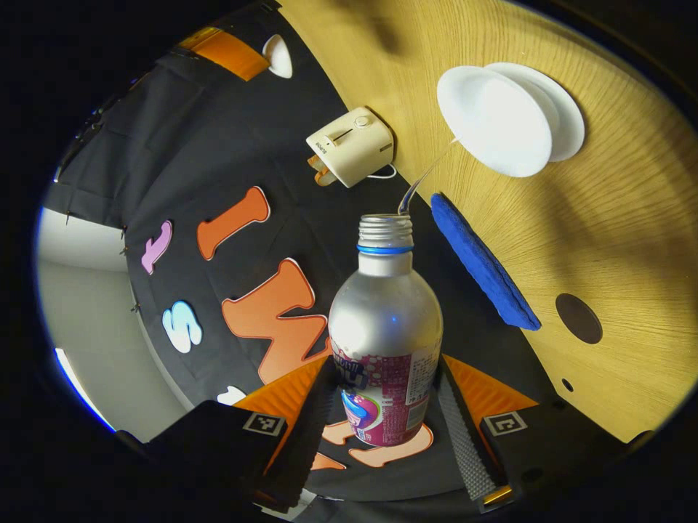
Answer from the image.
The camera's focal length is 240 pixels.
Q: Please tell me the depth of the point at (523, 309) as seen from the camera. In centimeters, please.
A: About 31.6 centimeters.
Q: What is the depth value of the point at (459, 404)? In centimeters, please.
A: About 7.3 centimeters.
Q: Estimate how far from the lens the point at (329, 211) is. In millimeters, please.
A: About 568 millimeters.
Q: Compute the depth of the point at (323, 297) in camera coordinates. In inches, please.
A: About 23.1 inches.
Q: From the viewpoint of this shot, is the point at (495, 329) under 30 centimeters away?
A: No.
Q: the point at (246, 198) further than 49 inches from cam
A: No.
